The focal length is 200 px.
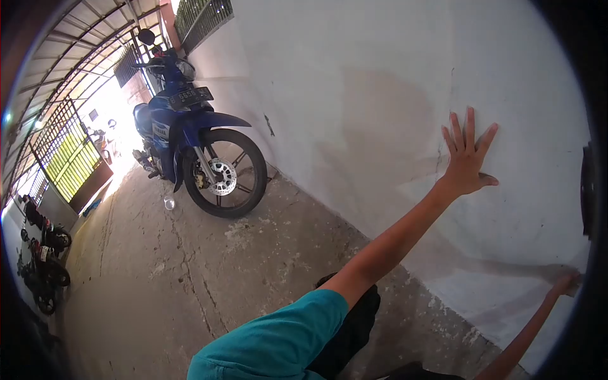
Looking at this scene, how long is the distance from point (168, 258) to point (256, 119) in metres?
1.065

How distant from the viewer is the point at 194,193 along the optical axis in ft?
3.631

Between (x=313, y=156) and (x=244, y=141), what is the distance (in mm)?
430

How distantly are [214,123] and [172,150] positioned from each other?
0.317 meters

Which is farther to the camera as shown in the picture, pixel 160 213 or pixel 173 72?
pixel 160 213

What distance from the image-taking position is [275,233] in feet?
3.294

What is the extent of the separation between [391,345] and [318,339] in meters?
0.667

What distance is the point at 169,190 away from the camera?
60.86 inches

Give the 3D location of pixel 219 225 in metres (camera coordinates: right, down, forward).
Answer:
(-0.500, 0.216, 1.136)

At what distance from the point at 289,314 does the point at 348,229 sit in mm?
778

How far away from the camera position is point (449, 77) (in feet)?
0.768

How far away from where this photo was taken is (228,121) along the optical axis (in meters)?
0.968

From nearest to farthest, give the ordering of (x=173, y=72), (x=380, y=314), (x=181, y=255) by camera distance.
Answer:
(x=380, y=314) < (x=173, y=72) < (x=181, y=255)

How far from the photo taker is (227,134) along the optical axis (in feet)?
3.309

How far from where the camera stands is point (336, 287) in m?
0.259

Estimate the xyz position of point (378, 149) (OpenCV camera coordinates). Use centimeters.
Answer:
(21.6, -11.3, 49.0)

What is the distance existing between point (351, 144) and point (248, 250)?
2.433 feet

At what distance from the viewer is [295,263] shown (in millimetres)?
884

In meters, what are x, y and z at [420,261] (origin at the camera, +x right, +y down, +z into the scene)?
(0.483, 0.282, 0.632)

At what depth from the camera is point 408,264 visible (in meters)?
0.714

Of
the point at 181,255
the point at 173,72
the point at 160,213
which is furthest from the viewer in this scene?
the point at 160,213

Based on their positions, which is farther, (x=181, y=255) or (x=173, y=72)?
(x=181, y=255)
